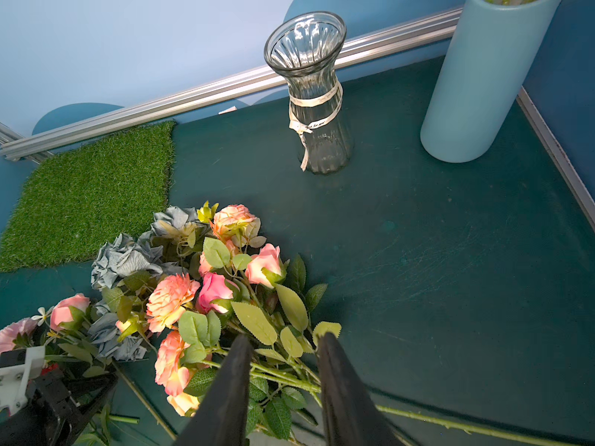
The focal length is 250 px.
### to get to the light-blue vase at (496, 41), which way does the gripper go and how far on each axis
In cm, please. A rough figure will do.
21 to the right; 12 up; 23 forward

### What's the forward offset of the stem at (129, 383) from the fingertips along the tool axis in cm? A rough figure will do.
18

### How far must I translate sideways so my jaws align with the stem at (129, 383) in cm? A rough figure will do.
25 to the left

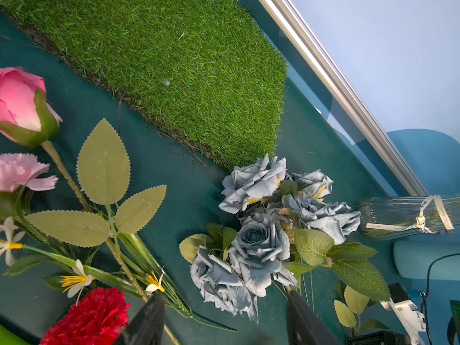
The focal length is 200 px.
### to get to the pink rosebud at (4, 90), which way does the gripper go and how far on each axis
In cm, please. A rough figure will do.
16 to the left; 8 up; 10 forward

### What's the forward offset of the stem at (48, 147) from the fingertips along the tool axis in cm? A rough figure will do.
10

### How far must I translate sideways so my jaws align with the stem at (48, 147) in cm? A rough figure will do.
15 to the left

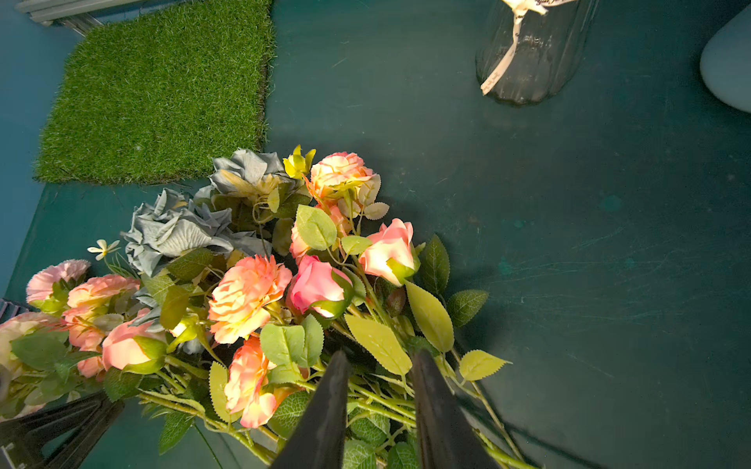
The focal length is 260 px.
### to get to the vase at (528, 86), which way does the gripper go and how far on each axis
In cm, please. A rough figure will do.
15 to the right; 8 up; 23 forward

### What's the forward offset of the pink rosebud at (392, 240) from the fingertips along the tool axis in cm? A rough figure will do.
16

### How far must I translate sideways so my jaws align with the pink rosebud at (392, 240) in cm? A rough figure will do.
1 to the right

